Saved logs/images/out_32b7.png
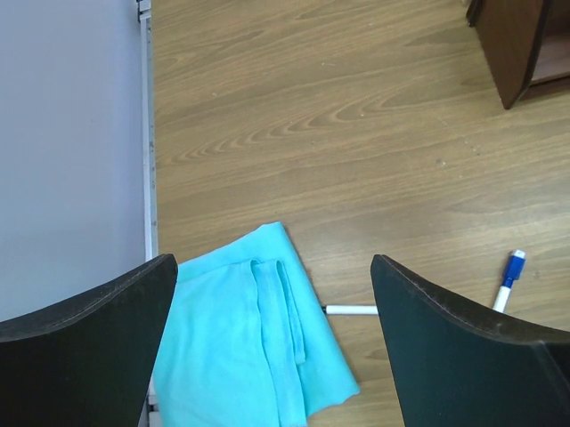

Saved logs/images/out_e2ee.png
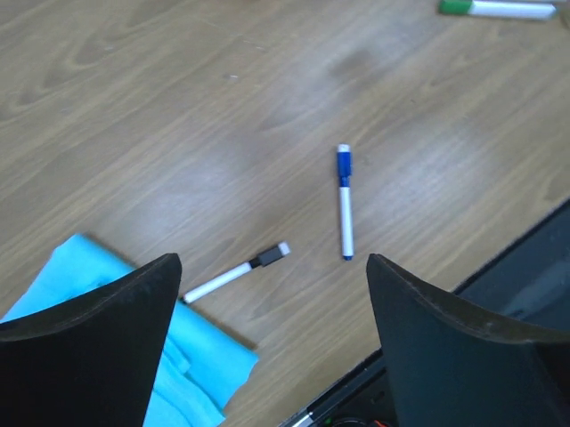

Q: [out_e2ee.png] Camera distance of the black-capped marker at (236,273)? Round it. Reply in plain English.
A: Roughly 33 cm.
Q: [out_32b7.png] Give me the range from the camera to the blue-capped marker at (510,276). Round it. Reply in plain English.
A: About 34 cm from the camera.
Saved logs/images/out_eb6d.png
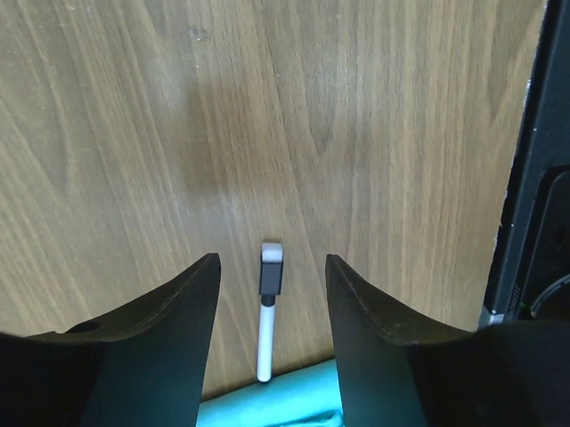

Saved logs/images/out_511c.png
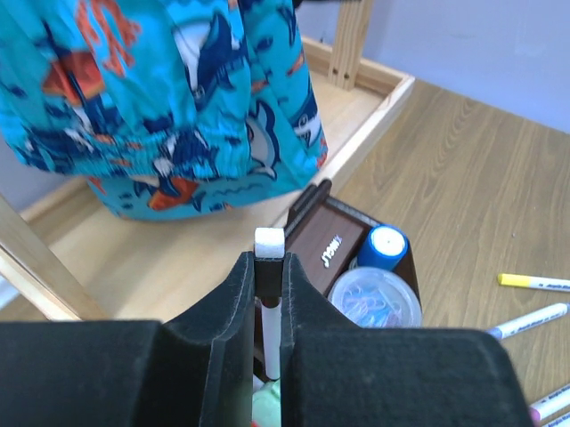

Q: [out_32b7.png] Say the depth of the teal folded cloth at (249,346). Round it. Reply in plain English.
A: I'd say 37 cm.
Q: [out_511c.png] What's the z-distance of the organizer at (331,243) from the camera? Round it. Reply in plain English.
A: Close to 26 cm.
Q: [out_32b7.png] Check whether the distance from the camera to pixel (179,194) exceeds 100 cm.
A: No.
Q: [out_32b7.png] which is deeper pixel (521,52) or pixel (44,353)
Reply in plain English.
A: Pixel (521,52) is the farther one.
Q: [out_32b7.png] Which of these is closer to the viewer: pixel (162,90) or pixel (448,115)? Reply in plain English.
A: Pixel (448,115) is closer to the camera.
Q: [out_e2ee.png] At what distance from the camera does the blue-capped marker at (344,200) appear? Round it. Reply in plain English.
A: 33 cm.
